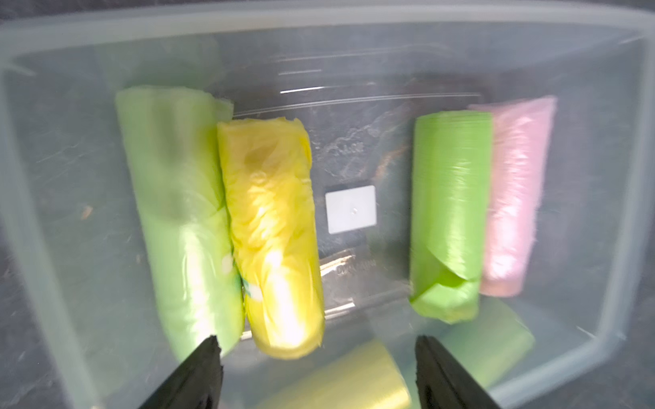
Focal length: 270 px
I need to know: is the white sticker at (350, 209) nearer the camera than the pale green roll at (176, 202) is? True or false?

False.

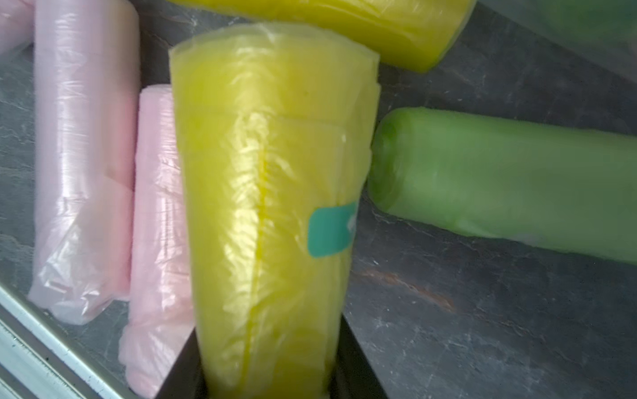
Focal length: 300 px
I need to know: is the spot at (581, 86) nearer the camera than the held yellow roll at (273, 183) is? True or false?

False.

